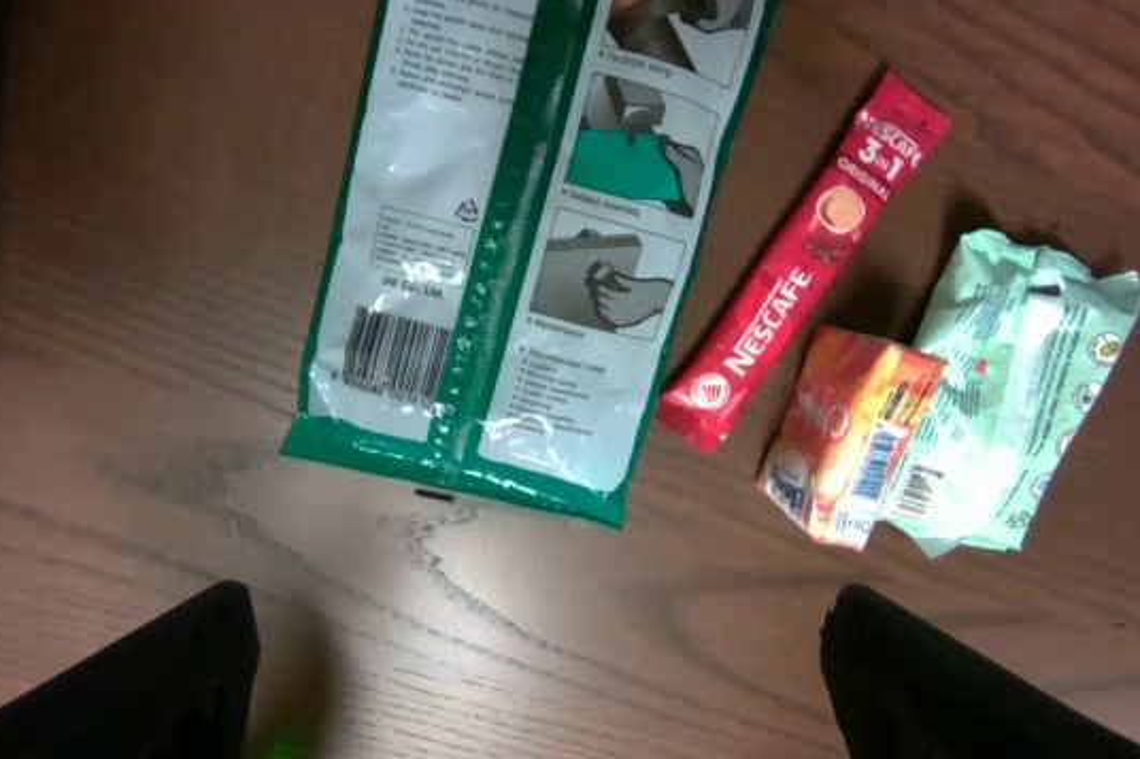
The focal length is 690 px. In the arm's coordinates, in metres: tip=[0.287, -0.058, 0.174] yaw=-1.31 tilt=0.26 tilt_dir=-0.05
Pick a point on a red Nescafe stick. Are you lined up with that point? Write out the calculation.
Red Nescafe stick: pixel (900, 128)
Spot straight below the gripper: (496, 375)
Gap right in the picture ≈ 0.150 m
Gap up in the picture ≈ 0.092 m
Picture right, in the arm's axes = (cos(yaw), sin(yaw)) = (cos(-1.31), sin(-1.31)) = (0.258, -0.966)
Picture up, in the arm's axes = (-sin(yaw), cos(yaw)) = (0.966, 0.258)
Move = gap right × picture right + gap up × picture up = 0.150 × (0.258, -0.966) + 0.092 × (0.966, 0.258) = (0.128, -0.121) m
Goal = tip + move = (0.287, -0.058) + (0.128, -0.121) = (0.415, -0.179) m
Length of the move = √(0.128² + (-0.121)²) = 0.176 m
Lined up (within 0.02 m)? 0.176 ≥ 0.02, so no
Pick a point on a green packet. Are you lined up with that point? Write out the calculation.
Green packet: pixel (1028, 324)
Spot straight below the gripper: (496, 375)
Gap right in the picture ≈ 0.202 m
Gap up in the picture ≈ 0.022 m
Picture right, in the arm's axes = (cos(yaw), sin(yaw)) = (cos(-1.31), sin(-1.31)) = (0.258, -0.966)
Picture up, in the arm's axes = (-sin(yaw), cos(yaw)) = (0.966, 0.258)
Move = gap right × picture right + gap up × picture up = 0.202 × (0.258, -0.966) + 0.022 × (0.966, 0.258) = (0.073, -0.189) m
Goal = tip + move = (0.287, -0.058) + (0.073, -0.189) = (0.360, -0.247) m
Length of the move = √(0.073² + (-0.189)²) = 0.203 m
Lined up (within 0.02 m)? 0.203 ≥ 0.02, so no
